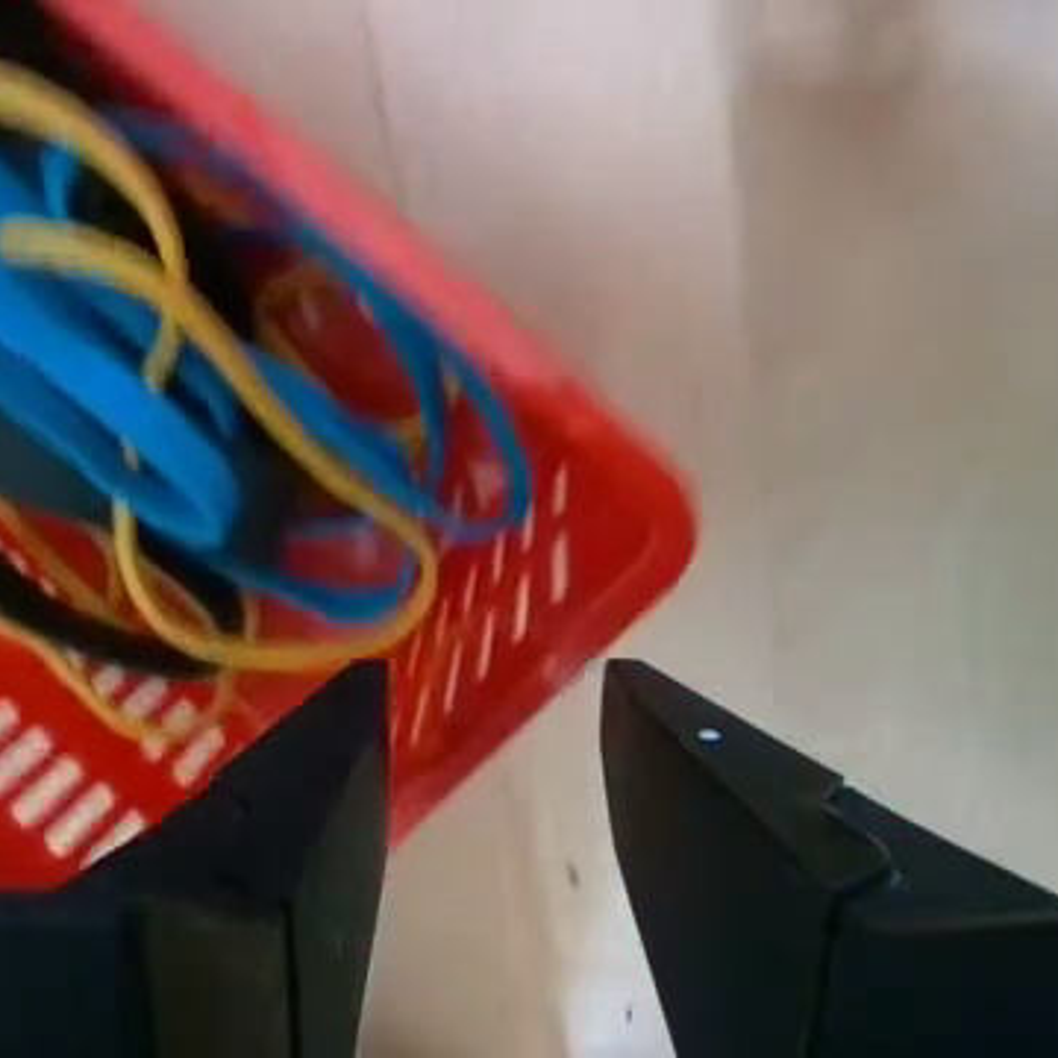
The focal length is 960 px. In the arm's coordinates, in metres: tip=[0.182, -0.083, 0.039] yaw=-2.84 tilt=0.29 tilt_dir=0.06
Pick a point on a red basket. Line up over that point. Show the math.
Red basket: pixel (574, 559)
Where the gripper would land: (493, 704)
Error right in the picture ~ 0.008 m
Error up in the picture ~ 0.015 m
Picture right, in the arm's axes = (cos(yaw), sin(yaw)) = (cos(-2.84), sin(-2.84)) = (-0.955, -0.297)
Picture up, in the arm's axes = (-sin(yaw), cos(yaw)) = (0.297, -0.955)
Move = error right * picture right + error up * picture up = 0.008 * (-0.955, -0.297) + 0.015 * (0.297, -0.955) = (-0.003, -0.017) m
New position = tip + move = (0.182, -0.083) + (-0.003, -0.017) = (0.179, -0.100) m
Length of the move = sqrt((-0.003)**2 + (-0.017)**2) = 0.017 m
Lined up before the move (within 0.02 m)? 0.017 < 0.02, so yes
